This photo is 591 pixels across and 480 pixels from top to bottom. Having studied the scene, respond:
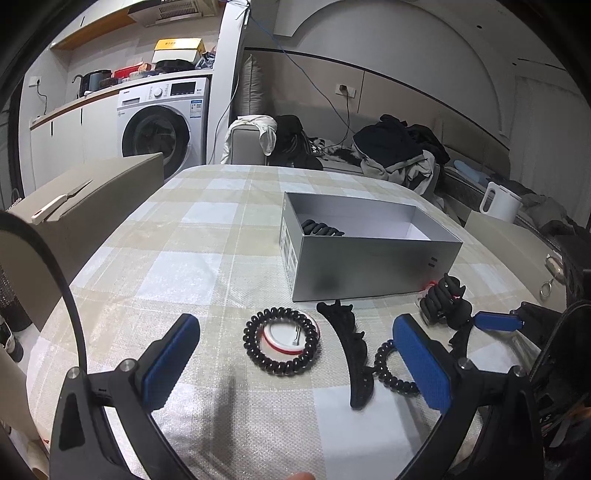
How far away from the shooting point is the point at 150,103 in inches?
35.17

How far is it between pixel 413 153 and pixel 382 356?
141.9 cm

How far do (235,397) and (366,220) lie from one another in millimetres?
236

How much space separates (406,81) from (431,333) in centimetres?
234.2

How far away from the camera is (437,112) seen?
167.6cm

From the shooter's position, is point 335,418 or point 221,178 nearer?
point 335,418

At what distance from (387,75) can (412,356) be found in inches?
90.29

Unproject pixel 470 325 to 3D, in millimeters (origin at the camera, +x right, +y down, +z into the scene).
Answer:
(177, 74, 170)

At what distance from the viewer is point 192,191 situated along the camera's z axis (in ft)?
1.28

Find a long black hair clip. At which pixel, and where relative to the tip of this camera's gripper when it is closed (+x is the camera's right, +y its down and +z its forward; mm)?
[351,351], offset (39, 34, 14)

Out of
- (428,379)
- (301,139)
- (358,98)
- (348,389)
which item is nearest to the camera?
(428,379)

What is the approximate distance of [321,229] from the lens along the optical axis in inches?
8.34

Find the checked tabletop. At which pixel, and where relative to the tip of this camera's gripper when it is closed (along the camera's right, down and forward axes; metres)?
(185, 266), offset (-0.111, -0.020, 0.081)

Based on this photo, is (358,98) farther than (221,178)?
Yes

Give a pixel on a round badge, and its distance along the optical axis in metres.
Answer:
(292,334), 0.160 metres

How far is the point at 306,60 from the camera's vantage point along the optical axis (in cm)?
135.2

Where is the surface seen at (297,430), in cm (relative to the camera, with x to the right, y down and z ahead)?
(0.1, 10.3, 10.2)

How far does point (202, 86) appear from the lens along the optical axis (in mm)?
942

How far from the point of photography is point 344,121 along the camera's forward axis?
1516 millimetres

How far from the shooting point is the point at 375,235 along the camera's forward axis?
282mm
